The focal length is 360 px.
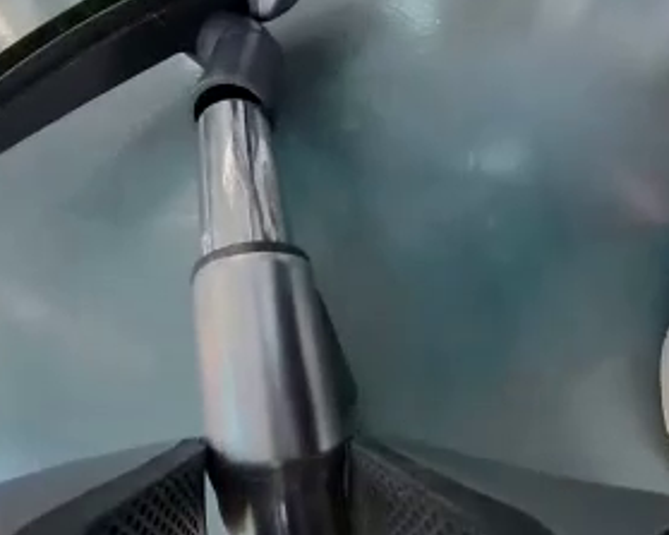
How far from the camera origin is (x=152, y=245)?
158 mm

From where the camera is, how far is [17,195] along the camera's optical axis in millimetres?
167

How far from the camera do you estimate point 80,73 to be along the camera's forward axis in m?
0.138

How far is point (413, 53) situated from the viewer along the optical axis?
0.657 ft

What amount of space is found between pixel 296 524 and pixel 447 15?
0.289 m

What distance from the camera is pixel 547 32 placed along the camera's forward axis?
219 mm

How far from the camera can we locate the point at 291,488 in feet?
0.309

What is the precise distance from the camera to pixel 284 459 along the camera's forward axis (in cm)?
9.5

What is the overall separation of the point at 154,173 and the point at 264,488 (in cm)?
15.7

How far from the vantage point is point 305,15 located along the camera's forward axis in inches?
8.56

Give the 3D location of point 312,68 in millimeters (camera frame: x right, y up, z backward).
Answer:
(-10, 117, -196)

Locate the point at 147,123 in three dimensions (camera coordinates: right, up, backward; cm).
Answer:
(-10.6, 8.5, -18.4)

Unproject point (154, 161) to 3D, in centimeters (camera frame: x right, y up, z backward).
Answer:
(-9.5, 5.7, -17.5)

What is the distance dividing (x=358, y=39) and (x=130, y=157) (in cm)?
15.5

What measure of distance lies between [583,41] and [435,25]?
11.8 centimetres

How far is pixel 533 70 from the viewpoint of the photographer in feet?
0.658
